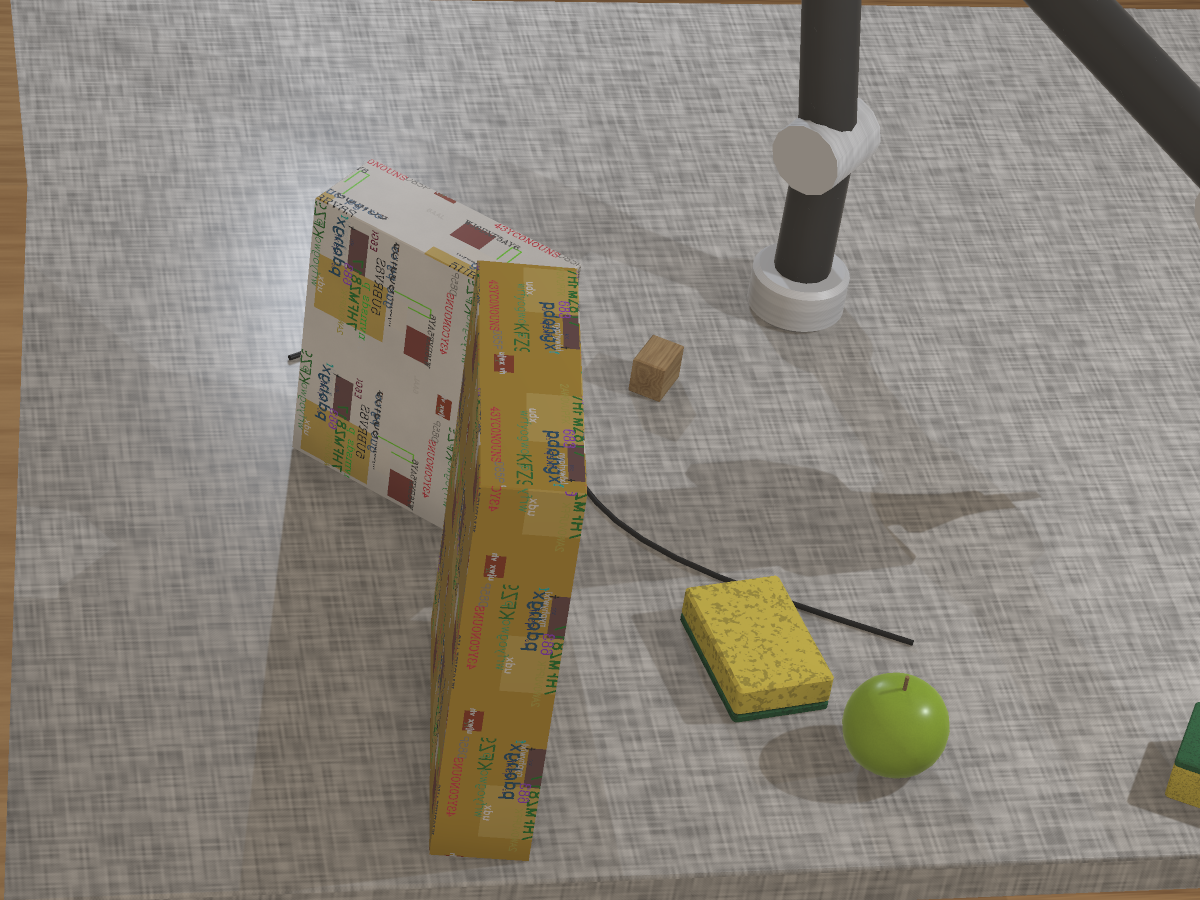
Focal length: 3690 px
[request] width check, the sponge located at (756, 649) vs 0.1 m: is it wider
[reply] No
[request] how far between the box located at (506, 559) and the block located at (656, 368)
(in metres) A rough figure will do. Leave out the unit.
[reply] 0.5
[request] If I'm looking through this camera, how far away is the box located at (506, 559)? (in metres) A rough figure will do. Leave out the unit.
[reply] 2.0
